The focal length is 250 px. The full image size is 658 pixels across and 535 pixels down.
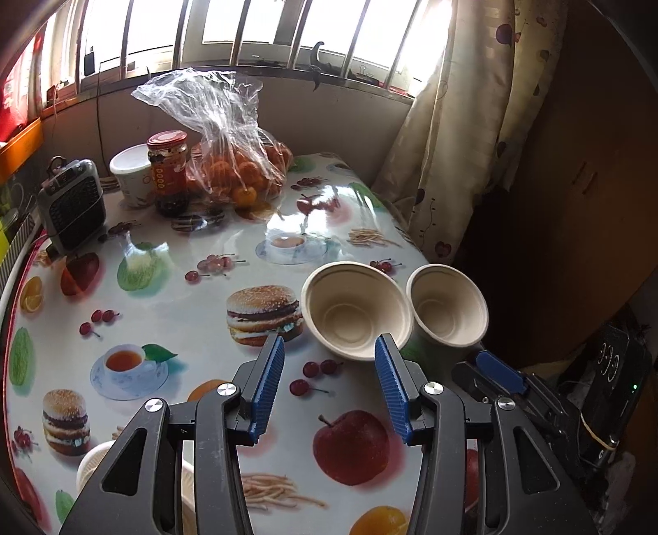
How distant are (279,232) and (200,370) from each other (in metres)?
0.242

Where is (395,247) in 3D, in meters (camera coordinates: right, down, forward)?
(0.117, -0.051, 0.425)

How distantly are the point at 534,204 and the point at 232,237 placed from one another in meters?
0.951

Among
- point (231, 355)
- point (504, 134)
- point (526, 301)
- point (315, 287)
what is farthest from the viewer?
point (526, 301)

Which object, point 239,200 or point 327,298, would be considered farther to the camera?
point 239,200

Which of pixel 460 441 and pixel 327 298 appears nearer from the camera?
pixel 460 441

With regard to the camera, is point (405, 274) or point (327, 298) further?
point (405, 274)

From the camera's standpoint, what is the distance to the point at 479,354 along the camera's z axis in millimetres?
195

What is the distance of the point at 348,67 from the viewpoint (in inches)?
19.29

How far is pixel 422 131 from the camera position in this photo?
574 mm

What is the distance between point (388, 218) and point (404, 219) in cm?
26.9

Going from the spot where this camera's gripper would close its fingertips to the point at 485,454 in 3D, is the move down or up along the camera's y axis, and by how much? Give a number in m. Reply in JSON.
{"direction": "down", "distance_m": 0.024}

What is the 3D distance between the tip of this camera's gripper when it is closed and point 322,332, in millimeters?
165

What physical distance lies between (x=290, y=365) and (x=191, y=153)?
0.458 m

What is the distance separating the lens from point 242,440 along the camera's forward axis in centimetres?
6.5

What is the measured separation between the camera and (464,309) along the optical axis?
0.336m

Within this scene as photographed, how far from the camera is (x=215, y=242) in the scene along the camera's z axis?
349 millimetres

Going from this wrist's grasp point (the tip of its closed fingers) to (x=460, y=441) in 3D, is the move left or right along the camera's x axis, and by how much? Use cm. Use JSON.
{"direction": "right", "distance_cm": 3.7}

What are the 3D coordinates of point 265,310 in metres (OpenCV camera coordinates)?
(-0.075, 0.041, 0.301)

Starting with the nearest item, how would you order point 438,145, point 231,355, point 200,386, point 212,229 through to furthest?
point 200,386 → point 231,355 → point 212,229 → point 438,145

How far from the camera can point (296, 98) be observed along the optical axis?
1.663 ft

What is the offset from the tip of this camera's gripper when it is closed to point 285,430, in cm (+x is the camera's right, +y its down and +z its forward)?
(-4.2, 11.9, 8.6)

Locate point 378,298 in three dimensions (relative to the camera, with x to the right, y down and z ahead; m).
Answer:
(0.066, 0.027, 0.318)

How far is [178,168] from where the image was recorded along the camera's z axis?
31.2 cm

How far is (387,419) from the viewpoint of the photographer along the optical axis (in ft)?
0.809

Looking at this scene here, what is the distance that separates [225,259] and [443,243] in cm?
50.2

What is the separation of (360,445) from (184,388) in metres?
0.194
